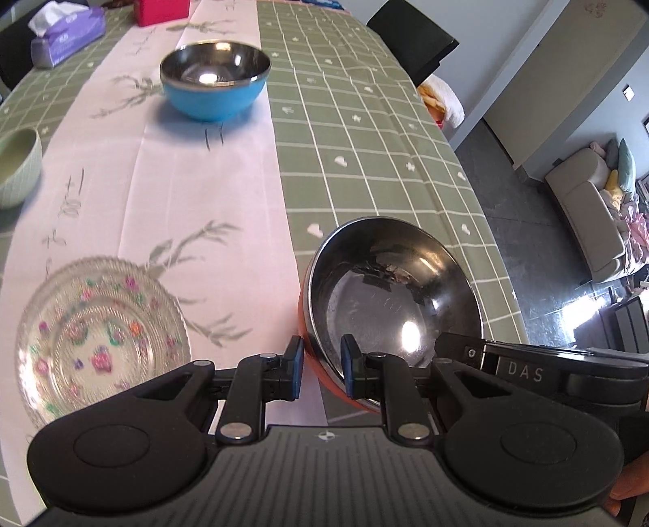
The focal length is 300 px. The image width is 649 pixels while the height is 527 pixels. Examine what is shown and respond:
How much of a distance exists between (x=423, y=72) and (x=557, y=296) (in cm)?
175.8

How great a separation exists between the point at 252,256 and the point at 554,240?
2.378 meters

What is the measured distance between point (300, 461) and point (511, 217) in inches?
82.13

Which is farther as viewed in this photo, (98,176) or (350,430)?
(98,176)

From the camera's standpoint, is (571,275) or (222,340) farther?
(571,275)

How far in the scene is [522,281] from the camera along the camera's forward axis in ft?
4.801

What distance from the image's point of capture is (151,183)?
0.249 m

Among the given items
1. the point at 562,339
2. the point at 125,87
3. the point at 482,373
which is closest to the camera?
the point at 482,373

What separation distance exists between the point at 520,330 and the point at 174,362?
14.06 inches

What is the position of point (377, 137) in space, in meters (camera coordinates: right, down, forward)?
(0.070, -0.179, 0.377)

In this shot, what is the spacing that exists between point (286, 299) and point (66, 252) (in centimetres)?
20.7

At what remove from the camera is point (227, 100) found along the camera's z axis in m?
0.262

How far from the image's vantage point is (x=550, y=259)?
1668 mm

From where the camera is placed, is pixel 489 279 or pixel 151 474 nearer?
pixel 151 474

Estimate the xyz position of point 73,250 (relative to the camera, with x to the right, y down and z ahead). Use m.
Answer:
(-0.221, -0.017, 0.197)

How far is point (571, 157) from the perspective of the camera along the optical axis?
5.474 ft

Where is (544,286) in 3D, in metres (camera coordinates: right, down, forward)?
(1.373, 0.103, 1.527)

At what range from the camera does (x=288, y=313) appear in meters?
0.237

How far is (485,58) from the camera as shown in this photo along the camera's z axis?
0.960 meters

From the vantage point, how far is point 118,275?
0.184m

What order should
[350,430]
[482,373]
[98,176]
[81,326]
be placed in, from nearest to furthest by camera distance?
[350,430]
[482,373]
[81,326]
[98,176]

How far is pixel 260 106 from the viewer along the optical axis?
1.121 ft

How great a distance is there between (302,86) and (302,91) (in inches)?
0.63
